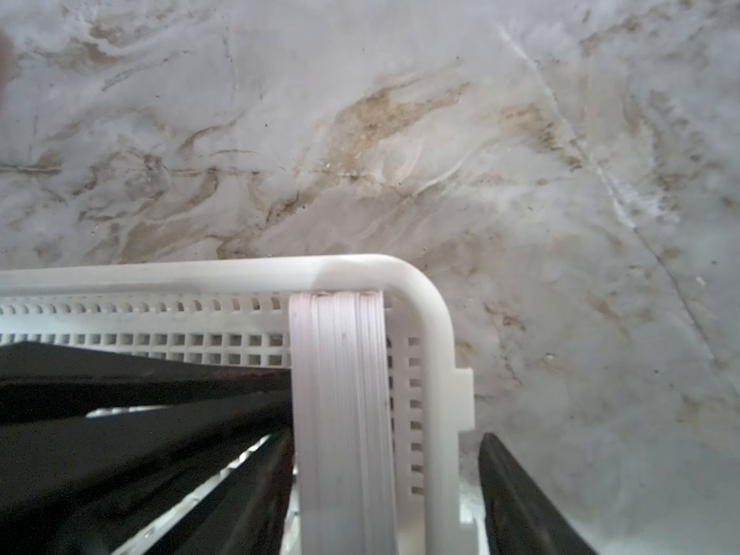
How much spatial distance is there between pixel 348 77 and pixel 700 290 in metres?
0.151

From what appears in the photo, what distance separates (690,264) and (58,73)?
30.6 cm

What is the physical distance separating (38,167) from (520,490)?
10.34 inches

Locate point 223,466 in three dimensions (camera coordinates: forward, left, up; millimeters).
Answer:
(84, 38, -46)

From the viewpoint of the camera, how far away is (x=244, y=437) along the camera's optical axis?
0.289 ft

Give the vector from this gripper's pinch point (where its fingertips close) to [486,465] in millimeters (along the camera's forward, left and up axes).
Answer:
(-8, -29, 0)

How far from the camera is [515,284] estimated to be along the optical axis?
11.3cm

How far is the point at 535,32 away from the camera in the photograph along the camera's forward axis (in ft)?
0.379

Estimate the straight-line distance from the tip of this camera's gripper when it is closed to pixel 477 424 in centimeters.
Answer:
4.1

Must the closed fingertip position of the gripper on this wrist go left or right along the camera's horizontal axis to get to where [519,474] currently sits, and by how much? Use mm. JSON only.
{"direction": "right", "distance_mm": 33}

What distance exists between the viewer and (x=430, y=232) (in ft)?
0.400

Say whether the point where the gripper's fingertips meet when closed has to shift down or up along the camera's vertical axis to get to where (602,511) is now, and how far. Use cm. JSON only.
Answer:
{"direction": "down", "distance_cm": 2.4}

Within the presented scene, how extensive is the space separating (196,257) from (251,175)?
0.145 feet

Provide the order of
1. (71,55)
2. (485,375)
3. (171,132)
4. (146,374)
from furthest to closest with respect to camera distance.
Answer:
(71,55)
(171,132)
(485,375)
(146,374)

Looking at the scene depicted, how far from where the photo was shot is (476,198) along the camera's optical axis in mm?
118

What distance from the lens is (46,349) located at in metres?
0.087

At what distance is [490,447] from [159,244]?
0.533ft

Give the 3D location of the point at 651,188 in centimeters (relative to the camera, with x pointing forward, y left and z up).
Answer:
(10.3, -9.8, 2.9)

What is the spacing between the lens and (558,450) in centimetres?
10.6

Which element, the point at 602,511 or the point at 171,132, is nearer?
the point at 602,511

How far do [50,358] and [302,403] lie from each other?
0.069 metres

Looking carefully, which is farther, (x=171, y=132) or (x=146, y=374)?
(x=171, y=132)

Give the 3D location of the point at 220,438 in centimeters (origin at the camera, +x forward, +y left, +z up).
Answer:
(8.3, 3.8, -3.9)

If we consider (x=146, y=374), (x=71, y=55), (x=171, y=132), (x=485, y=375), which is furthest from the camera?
(x=71, y=55)

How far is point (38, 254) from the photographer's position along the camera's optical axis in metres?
0.176

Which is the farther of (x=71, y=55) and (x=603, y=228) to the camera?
(x=71, y=55)

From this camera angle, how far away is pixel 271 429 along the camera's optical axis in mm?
94
